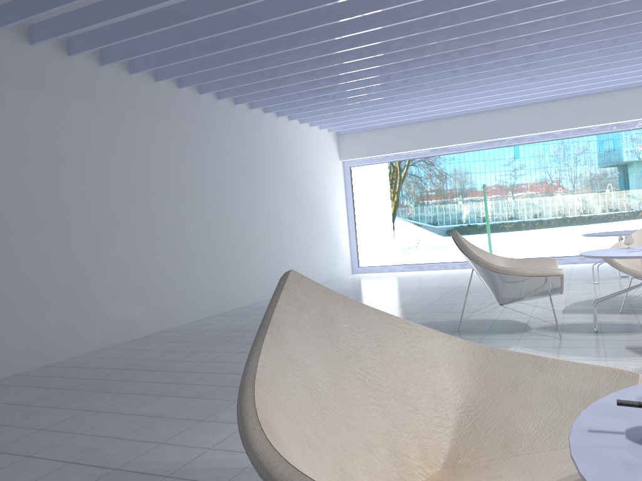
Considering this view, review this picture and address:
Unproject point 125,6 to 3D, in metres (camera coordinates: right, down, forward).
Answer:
(-1.36, -1.63, 3.86)

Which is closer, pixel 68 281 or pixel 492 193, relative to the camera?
pixel 68 281

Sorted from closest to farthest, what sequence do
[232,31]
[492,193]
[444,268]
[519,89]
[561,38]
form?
[232,31]
[561,38]
[519,89]
[444,268]
[492,193]

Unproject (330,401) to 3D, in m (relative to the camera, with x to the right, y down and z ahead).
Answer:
(0.02, 0.37, 1.26)

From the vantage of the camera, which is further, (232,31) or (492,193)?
(492,193)

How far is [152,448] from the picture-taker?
2.33 meters

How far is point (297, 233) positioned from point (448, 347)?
661cm

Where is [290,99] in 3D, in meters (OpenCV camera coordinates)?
(-0.38, -1.74, 6.88)

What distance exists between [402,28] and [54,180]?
3.15 m

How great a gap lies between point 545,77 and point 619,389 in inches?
255

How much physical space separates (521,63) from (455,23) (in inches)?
70.3

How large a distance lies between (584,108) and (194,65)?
5700mm

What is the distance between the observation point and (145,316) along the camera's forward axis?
519 centimetres

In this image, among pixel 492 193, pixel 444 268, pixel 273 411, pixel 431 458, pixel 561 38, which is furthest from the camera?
pixel 492 193

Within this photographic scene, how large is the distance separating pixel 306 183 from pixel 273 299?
7176 millimetres

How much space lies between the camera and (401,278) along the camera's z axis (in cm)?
839

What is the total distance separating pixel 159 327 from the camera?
211 inches

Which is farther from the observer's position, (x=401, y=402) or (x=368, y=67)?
(x=368, y=67)

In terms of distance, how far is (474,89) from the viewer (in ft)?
23.9

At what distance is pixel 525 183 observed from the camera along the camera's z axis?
10.1 metres

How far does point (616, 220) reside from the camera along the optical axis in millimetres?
9514

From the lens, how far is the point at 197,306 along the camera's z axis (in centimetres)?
590

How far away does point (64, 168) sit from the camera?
449 centimetres
